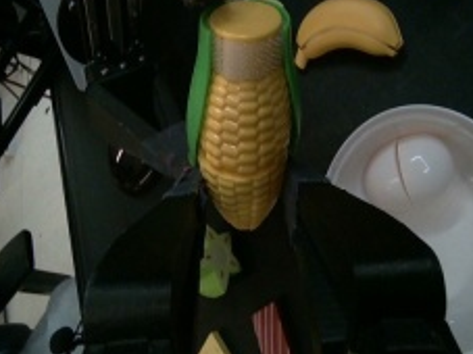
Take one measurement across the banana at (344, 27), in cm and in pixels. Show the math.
Real span ≈ 7.9 cm
Edges: (299, 34), (394, 21)
Span in pixels = √((394 − 299)² + (34 − 21)²) = 96 px
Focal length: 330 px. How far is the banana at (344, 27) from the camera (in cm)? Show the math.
Depth = focal length × real span / span in pixels = 330 × 7.9 / 96 = 27.2 cm
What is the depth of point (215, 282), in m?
0.292
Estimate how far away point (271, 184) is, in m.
0.118
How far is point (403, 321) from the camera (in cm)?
7.1
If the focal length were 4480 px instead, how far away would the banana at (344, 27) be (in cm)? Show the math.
Depth = focal length × real span / span in pixels = 4480 × 7.9 / 96 = 368.7 cm
